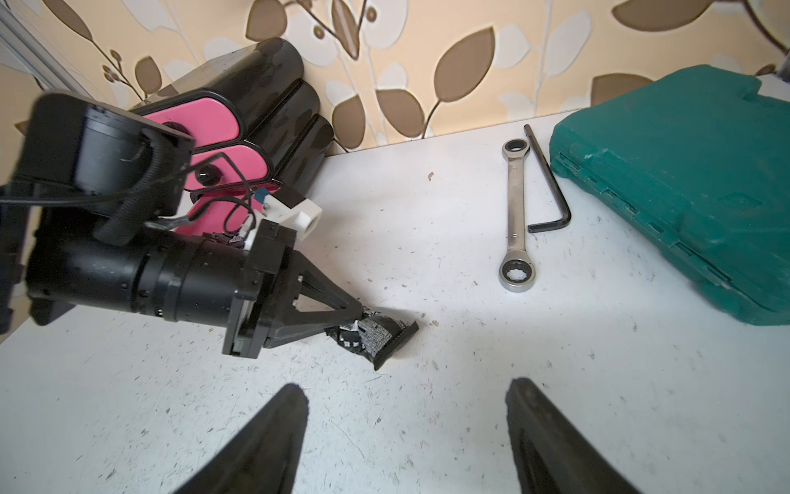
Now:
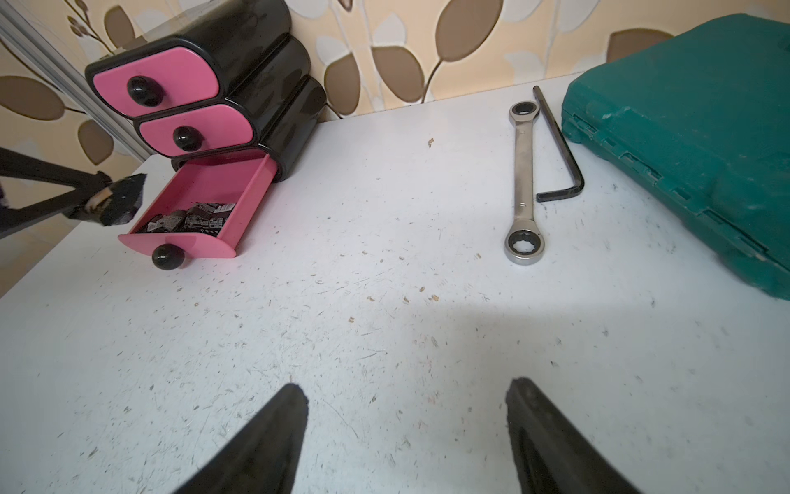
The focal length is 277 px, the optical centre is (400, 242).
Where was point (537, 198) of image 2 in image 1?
[529, 229]
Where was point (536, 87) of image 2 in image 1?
[526, 125]
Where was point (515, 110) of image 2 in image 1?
[507, 147]
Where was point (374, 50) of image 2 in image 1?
[378, 92]
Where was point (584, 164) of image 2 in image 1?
[570, 198]
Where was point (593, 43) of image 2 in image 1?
[578, 86]
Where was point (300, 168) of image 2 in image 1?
[309, 200]
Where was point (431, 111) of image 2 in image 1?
[431, 146]
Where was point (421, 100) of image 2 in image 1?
[421, 136]
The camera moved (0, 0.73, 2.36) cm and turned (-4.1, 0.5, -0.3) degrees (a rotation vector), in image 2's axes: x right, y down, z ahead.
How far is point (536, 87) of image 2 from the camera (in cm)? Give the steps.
In image 1: (526, 125)
Lens distortion: small, but non-square pixels can throw off triangulation
Estimated depth: about 39.5 cm
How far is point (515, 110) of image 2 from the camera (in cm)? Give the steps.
In image 1: (507, 147)
Lens distortion: small, but non-square pixels can throw off triangulation
Estimated depth: about 36.7 cm
